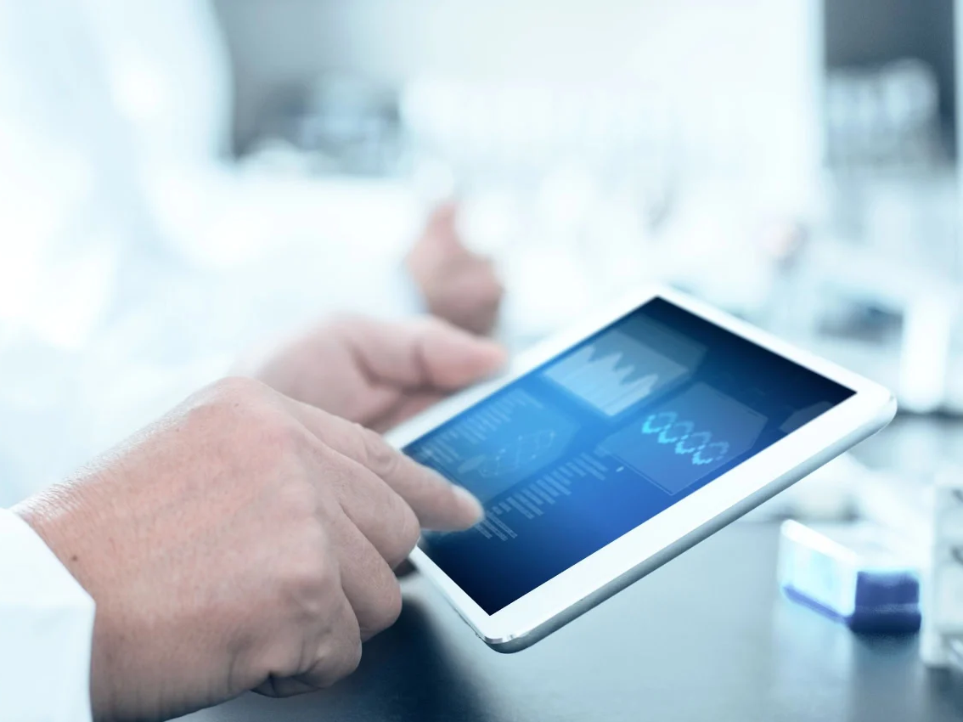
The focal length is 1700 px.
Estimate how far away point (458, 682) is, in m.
0.60
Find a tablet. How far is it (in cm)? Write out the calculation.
Pixel: (622, 454)
Edges: (413, 553), (824, 361)
Apparent size = √((824 - 413)² + (553 - 361)²) = 454 px
Actual size ≈ 16.5 cm
Distance from the camera = focal length × actual size / apparent size = 1700 × 16.5 / 454 = 61.8 cm
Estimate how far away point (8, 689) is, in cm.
51.9
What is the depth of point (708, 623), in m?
0.64
